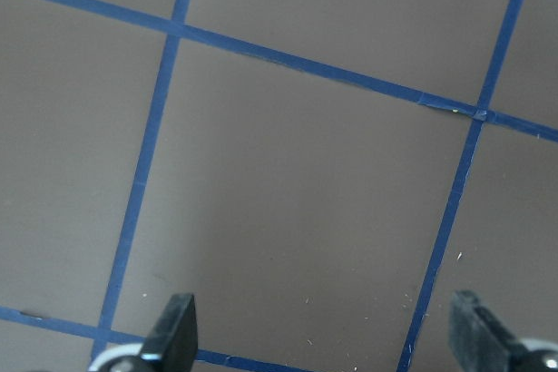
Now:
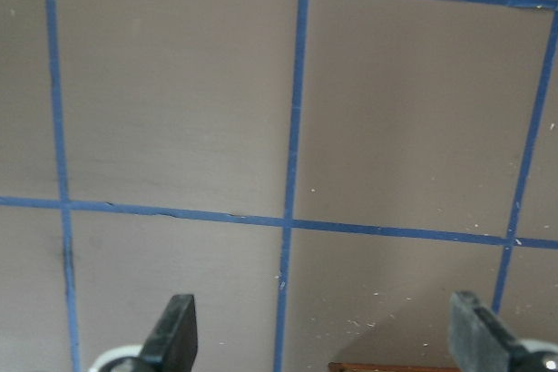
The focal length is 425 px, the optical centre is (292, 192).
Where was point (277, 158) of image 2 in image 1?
[104, 245]
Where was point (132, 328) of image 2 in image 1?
out of view
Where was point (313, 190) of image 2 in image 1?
[149, 295]
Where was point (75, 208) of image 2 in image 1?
out of view
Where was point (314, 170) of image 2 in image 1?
[153, 268]
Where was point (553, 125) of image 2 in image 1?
[460, 254]
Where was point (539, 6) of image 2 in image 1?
[455, 110]
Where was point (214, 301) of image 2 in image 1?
out of view
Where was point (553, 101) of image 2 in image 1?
[463, 225]
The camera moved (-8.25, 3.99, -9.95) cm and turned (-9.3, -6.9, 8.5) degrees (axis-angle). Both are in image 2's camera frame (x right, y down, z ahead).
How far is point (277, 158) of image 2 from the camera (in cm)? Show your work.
In image 1: (104, 245)
Lens distortion: small
Corrected for the turn = (104, 245) rotated by (9.3, 6.9, -8.5) degrees = (168, 197)
Disparity in x = 168 − 277 = -109 px
Pixels from centre = 168 − 292 = -124 px
Depth = (focal length × move right − pixels from centre × move ahead) / disparity = (425 × (-8.25) − (-124) × (-9.95)) / (-109) = (-3506.25 − 1233.8) / (-109) = -4740.05 / (-109) = 43.5 cm
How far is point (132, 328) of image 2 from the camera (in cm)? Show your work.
In image 1: out of view, so can't triangulate
Estimated depth ≈ 48.6 cm
